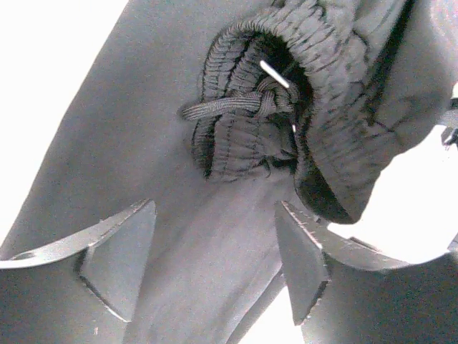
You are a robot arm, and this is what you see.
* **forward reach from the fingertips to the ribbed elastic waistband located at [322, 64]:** 0.043m
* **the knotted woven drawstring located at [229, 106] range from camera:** 0.160m
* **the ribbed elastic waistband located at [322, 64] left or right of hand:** right
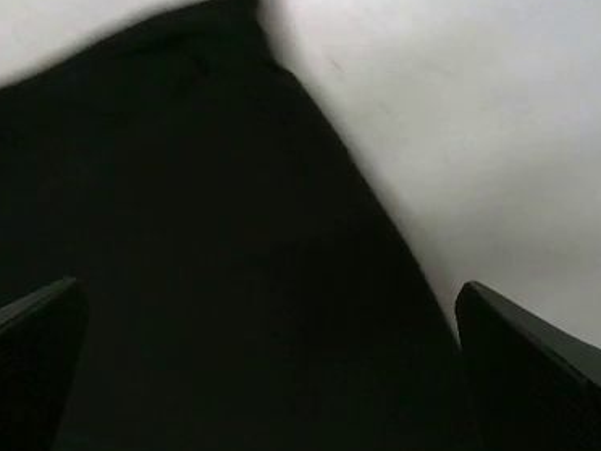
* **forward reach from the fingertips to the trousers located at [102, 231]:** 0.092m
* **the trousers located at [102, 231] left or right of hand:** left
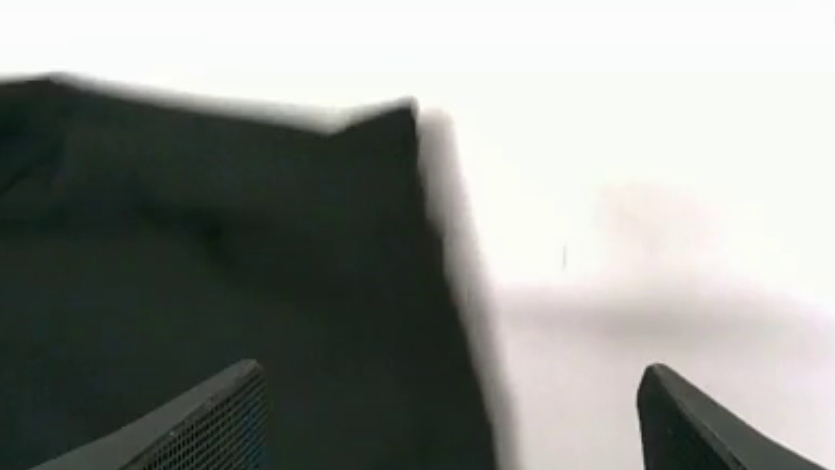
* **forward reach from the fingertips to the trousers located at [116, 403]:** 0.075m
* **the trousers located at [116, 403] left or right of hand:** left
